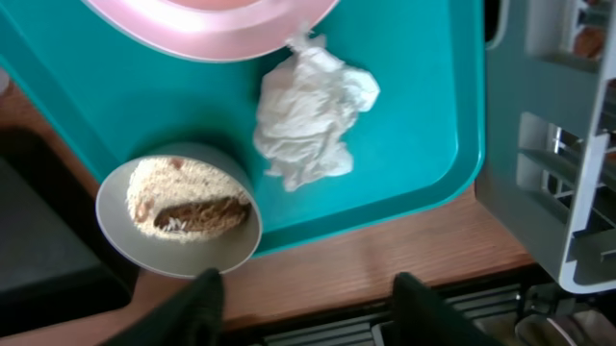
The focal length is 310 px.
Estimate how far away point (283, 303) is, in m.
0.370
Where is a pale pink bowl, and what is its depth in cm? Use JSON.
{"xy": [204, 30], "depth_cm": 19.1}
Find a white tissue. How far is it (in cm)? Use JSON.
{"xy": [318, 90], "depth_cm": 18.1}
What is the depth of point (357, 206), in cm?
29.2
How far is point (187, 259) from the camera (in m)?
0.273
